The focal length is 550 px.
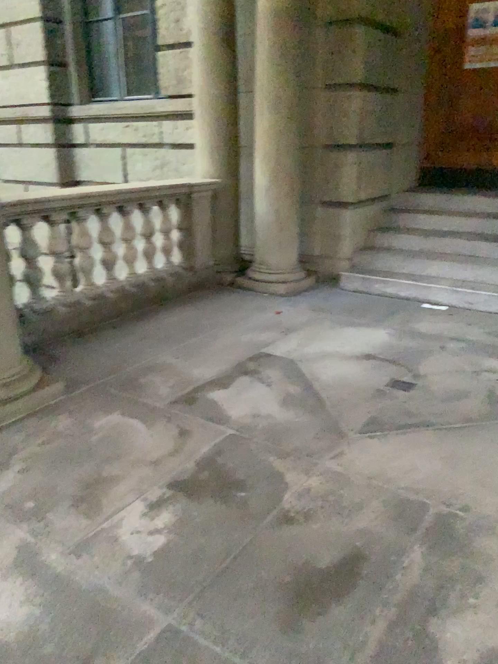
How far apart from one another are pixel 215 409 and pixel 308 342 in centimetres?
116

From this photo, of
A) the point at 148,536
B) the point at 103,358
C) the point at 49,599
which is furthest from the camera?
the point at 103,358

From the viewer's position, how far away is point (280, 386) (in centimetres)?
324

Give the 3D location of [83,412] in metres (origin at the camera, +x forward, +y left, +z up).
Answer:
(2.91, 0.87, -0.46)

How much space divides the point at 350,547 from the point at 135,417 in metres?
1.36

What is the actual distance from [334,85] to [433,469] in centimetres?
381

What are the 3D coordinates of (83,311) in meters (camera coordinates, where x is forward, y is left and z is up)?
(4.18, 1.25, 0.10)

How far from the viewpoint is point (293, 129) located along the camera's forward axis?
189 inches

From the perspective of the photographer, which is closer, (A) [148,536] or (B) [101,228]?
(A) [148,536]

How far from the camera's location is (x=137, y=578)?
5.94ft

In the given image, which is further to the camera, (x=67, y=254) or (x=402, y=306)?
(x=402, y=306)

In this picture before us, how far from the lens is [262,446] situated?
103 inches

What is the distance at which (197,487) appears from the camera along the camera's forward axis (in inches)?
90.0

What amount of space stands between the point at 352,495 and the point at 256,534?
456mm

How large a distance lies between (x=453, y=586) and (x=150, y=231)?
3733mm

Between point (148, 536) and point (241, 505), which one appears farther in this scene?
point (241, 505)

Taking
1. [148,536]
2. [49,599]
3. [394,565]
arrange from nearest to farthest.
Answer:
[49,599]
[394,565]
[148,536]

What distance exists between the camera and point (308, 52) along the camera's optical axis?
4719 millimetres

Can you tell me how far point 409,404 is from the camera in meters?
3.00

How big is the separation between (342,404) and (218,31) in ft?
11.7

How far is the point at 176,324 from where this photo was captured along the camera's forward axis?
4.25m

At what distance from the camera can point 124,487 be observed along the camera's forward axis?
229cm

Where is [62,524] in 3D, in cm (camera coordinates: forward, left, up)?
(208, 70, -75)
